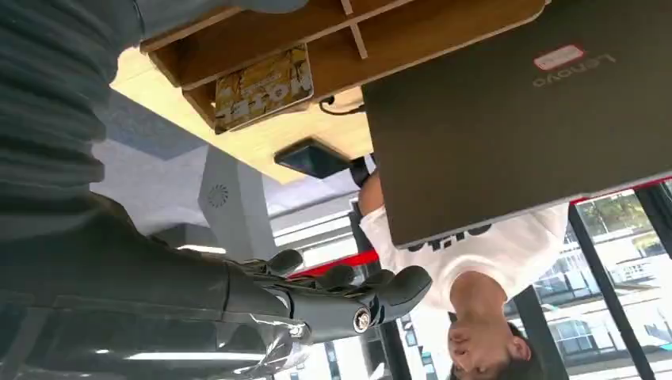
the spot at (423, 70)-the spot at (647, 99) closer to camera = spot at (647, 99)
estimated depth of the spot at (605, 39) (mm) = 287
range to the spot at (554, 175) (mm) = 230
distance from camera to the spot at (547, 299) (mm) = 2895
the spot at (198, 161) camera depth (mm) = 2120
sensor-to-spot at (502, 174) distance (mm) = 246
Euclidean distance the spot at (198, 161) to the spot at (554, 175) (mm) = 2147
